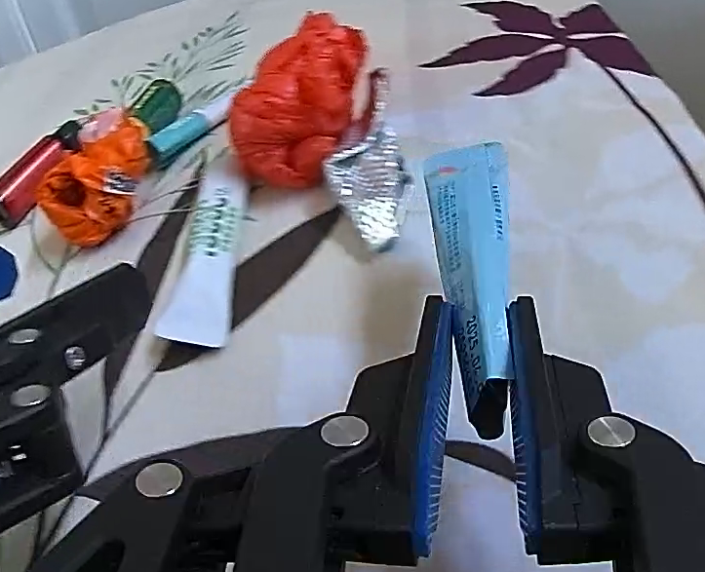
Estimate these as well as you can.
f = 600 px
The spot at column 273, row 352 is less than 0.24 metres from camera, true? Yep.
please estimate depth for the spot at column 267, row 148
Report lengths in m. 0.221 metres, roughly.
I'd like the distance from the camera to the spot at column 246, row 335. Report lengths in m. Its depth is about 0.187 metres.
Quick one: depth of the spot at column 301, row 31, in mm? 232 millimetres or so.
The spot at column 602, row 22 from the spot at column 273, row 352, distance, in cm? I get 23.3 centimetres.
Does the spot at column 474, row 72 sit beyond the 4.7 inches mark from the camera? Yep.
